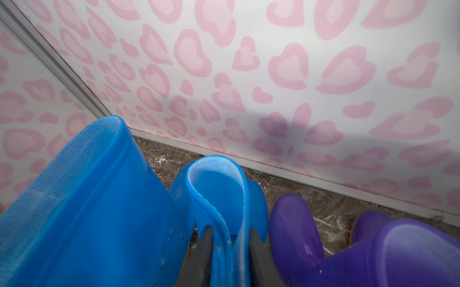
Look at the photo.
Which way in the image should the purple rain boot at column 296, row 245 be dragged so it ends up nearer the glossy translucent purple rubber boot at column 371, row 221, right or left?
right
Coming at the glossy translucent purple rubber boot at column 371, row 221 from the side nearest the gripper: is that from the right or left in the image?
left
